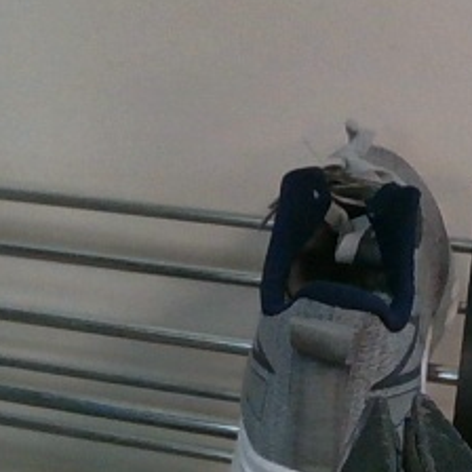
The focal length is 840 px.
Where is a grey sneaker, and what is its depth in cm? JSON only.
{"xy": [325, 291], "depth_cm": 31.6}
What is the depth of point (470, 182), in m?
0.55
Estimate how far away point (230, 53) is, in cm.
53.6
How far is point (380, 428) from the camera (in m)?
0.09
